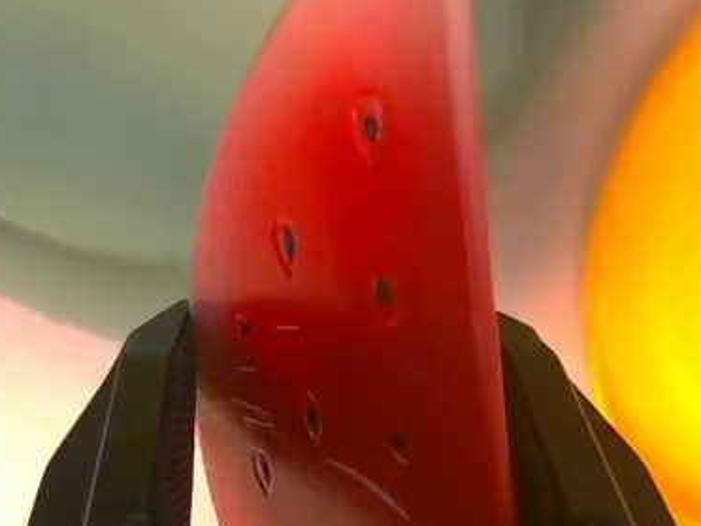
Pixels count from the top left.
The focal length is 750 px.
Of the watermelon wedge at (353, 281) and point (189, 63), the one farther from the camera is point (189, 63).
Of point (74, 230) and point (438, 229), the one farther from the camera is point (74, 230).
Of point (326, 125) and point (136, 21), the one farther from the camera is point (136, 21).
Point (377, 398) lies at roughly nine centimetres from the camera.
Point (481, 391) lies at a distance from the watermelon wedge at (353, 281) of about two centimetres.
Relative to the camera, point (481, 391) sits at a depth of eight centimetres.
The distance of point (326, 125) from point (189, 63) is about eleven centimetres.
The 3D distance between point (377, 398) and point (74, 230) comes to twelve centimetres.
